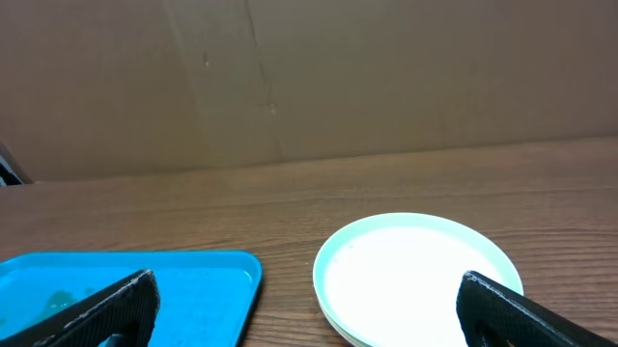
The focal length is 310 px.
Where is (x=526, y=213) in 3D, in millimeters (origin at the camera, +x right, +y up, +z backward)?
(271, -51, -382)

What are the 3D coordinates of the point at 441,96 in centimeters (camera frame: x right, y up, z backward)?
(23.2, 12.9, -53.5)

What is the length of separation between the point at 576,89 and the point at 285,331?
0.565 meters

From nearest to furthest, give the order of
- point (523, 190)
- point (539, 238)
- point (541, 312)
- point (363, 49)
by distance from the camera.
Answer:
point (541, 312) → point (539, 238) → point (523, 190) → point (363, 49)

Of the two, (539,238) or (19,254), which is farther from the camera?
(19,254)

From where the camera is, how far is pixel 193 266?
0.392 metres

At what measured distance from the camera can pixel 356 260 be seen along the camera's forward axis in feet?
1.115

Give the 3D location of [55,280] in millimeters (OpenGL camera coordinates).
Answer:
(-332, -144, -410)

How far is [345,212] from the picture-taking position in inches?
17.86

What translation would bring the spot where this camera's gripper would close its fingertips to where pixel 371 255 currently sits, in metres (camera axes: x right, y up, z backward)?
(0.072, -0.057, -0.250)

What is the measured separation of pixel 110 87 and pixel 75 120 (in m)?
0.141

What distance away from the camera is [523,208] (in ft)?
1.287

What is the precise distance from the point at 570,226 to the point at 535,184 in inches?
3.77

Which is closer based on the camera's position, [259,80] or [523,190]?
[523,190]

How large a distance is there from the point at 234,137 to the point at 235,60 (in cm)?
15.4

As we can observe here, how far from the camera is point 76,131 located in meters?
0.711

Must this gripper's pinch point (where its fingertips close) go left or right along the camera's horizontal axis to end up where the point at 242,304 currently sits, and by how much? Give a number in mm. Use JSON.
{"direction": "left", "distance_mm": 66}

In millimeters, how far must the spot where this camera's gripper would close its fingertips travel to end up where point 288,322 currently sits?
233

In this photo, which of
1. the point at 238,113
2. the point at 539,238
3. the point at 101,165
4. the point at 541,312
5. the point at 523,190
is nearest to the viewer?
the point at 541,312

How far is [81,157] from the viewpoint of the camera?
747 millimetres

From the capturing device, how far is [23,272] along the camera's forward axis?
1.442 ft

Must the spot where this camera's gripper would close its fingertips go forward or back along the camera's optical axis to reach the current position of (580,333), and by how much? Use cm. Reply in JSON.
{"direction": "back", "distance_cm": 3.6}

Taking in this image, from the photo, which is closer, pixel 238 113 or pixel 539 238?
pixel 539 238

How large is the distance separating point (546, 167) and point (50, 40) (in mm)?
906

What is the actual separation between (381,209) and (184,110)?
438mm

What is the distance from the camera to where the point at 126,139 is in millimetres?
694

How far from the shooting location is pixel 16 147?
30.47 inches
